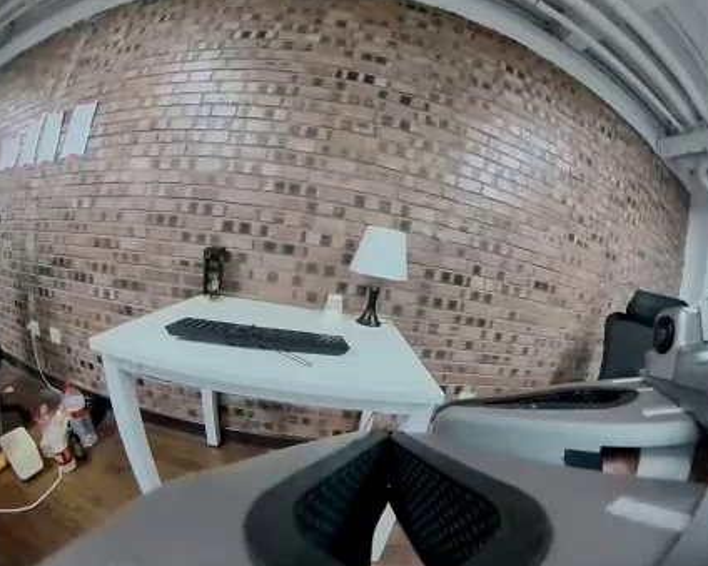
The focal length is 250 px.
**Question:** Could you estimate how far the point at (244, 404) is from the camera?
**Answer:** Roughly 109.4 centimeters.

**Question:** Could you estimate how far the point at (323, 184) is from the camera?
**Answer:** Roughly 100.6 centimeters.

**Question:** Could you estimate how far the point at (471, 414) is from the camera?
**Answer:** Roughly 8.1 centimeters.

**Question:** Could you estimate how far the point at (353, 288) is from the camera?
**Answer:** Roughly 106.1 centimeters.

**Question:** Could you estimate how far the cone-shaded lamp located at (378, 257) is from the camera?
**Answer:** Roughly 85.6 centimeters.

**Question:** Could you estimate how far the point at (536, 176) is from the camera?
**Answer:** Roughly 104.9 centimeters.

